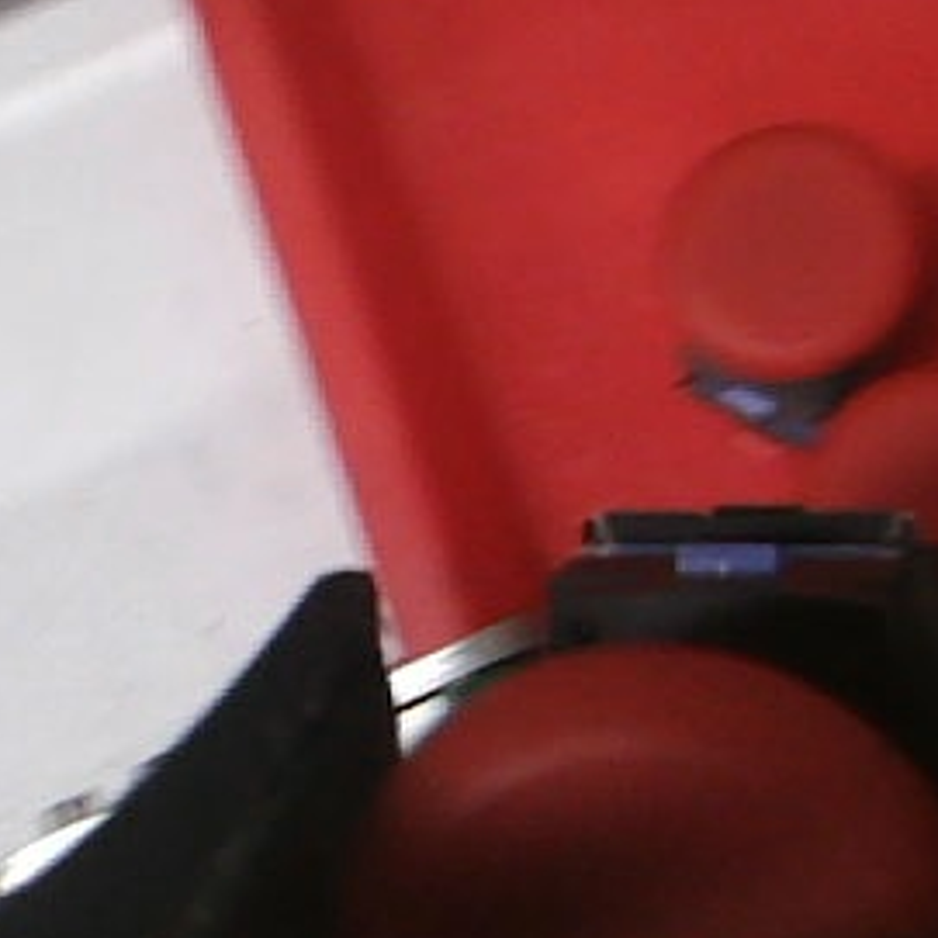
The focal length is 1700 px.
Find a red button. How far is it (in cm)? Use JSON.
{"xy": [794, 230], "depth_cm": 25.0}
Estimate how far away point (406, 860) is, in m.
0.09
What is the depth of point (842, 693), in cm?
10.5
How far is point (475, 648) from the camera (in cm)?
24.5
